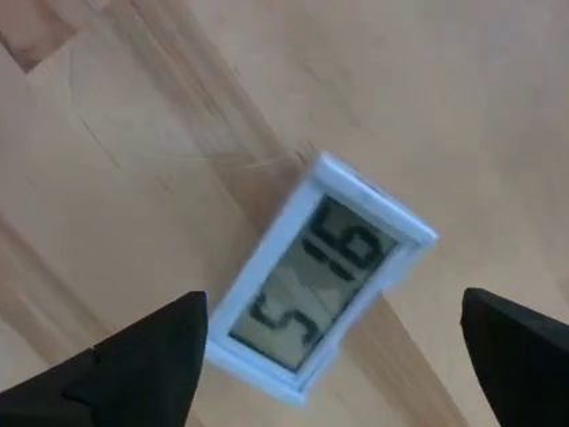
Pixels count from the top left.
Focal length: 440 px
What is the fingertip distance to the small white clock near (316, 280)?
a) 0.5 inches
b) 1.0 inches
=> a
